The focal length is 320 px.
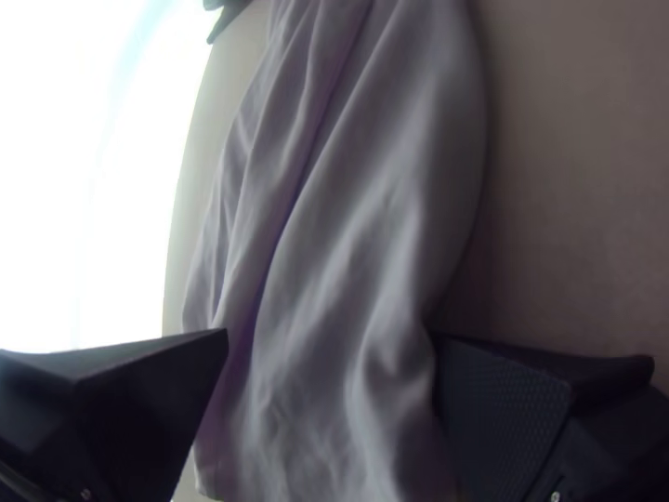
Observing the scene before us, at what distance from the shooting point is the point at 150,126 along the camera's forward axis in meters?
0.49

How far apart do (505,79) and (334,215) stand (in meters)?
0.08

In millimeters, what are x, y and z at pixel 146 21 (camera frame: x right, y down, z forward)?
(-406, -511, 478)

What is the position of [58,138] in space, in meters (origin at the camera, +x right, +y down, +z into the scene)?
(-0.463, -0.196, 0.364)

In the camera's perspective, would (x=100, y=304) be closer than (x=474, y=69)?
No

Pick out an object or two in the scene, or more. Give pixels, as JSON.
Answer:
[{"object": "cloth", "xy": [361, 205]}]

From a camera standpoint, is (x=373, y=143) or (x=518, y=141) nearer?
(x=518, y=141)

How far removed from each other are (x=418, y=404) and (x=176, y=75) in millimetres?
688

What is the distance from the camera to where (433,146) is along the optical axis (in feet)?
0.29

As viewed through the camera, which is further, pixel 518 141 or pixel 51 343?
pixel 51 343

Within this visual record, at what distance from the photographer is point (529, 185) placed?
8.3 centimetres

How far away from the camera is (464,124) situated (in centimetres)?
8.8

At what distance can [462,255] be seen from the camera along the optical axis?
8.9 centimetres

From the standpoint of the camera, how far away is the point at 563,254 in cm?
7.3

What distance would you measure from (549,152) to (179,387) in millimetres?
125

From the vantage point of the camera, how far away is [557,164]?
3.01 inches

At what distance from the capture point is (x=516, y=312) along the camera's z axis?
8.1 centimetres
